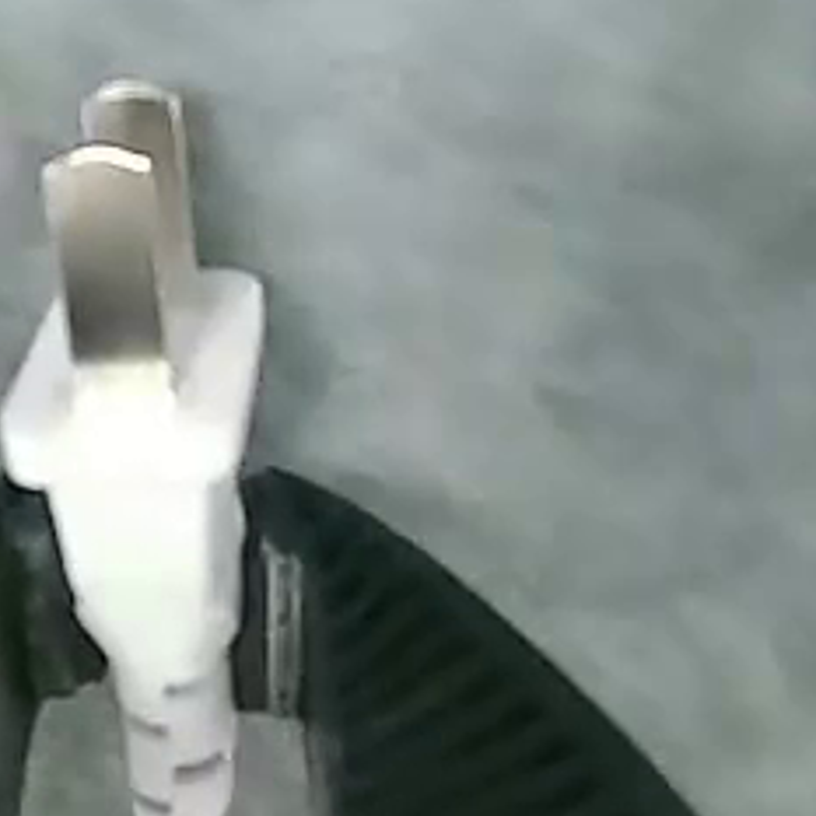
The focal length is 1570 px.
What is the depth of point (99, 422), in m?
0.109
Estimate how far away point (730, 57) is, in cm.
11.4
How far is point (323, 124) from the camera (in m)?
0.115
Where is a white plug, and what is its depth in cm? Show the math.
Location: (127, 411)
Opposite edges: (6, 453), (240, 467)
Size in pixels = √((240 − 6)² + (467 − 453)²) = 234 px
True size ≈ 1.6 cm
Depth = focal length × true size ÷ size in pixels = 1570 × 1.6 ÷ 234 = 10.7 cm
